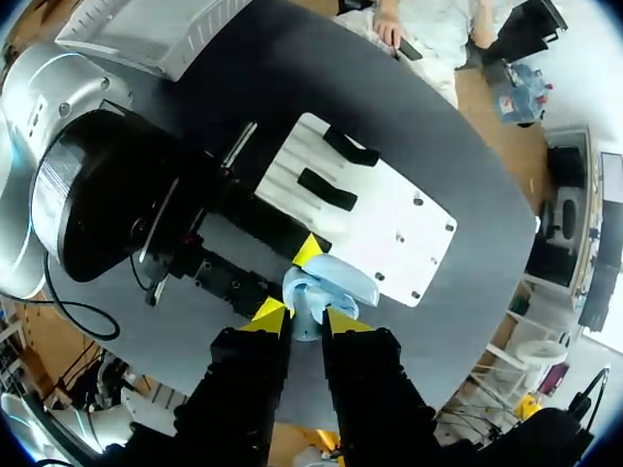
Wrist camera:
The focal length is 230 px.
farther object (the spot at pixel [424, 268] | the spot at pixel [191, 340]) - the spot at pixel [424, 268]
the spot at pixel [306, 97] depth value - 27 cm
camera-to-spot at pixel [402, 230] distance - 31 cm
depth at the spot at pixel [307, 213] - 28 cm
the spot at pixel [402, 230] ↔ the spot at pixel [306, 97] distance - 23 cm
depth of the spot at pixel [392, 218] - 31 cm
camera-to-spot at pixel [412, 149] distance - 31 cm
